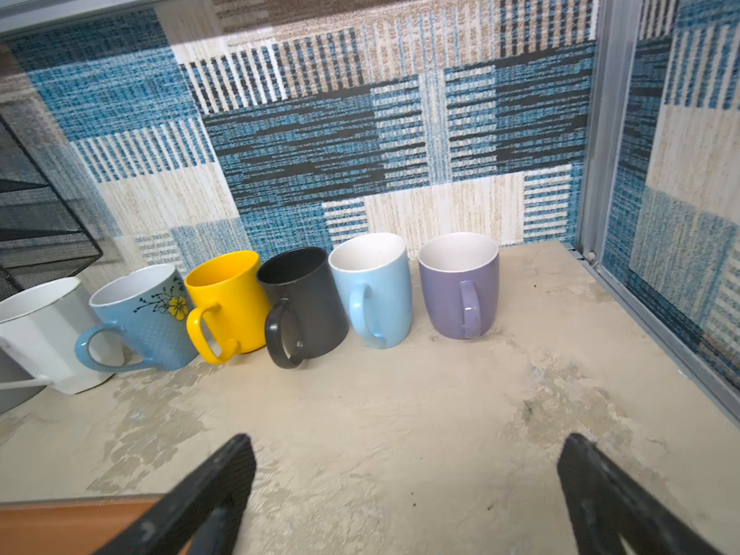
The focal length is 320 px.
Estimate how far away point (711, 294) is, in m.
0.312
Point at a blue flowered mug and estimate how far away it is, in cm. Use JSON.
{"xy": [143, 320], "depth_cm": 33.8}
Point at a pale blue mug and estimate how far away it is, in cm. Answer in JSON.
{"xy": [376, 290], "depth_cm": 30.4}
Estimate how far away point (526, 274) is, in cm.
43.6
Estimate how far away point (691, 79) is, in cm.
30.4
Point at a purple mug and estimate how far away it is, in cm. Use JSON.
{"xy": [458, 286], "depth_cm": 30.6}
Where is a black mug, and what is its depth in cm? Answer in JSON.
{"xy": [304, 300], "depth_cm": 32.6}
